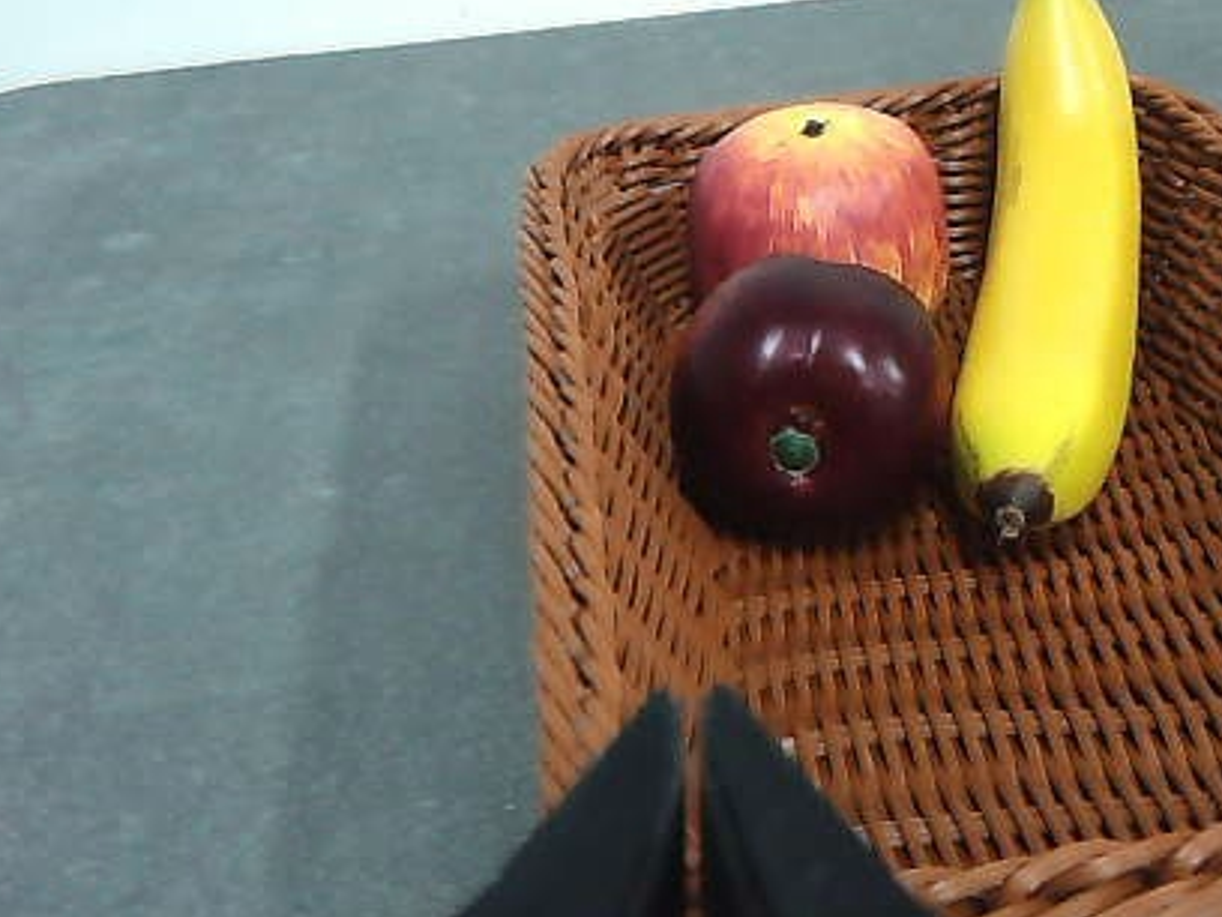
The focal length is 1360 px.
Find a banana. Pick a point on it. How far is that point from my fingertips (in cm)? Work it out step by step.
Where the fingertips would meet: pixel (704, 730), depth: about 12.3 cm
Banana: pixel (1040, 403), depth: about 29.1 cm
Ahead = object depth - fingertip depth = 29.1 - 12.3 = 16.8 cm
Right of the fingertips: about 7.3 cm
Down from the fingertips: about -3.0 cm
Straight-line distance = sqrt(ahead^2 + right^2 + down^2) = sqrt(16.8^2 + 7.3^2 + (-3.0)^2) = 18.6 cm
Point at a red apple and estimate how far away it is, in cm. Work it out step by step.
Location: (822, 178)
Opposite edges: (693, 194), (941, 210)
Apparent span = sqrt((941 - 693)^2 + (210 - 194)^2) = 249 px
Real span: about 6.4 cm
Depth = focal length * real span / apparent span = 1360 * 6.4 / 249 = 35.0 cm
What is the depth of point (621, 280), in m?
0.380
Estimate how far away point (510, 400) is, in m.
0.394
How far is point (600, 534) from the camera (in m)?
0.241
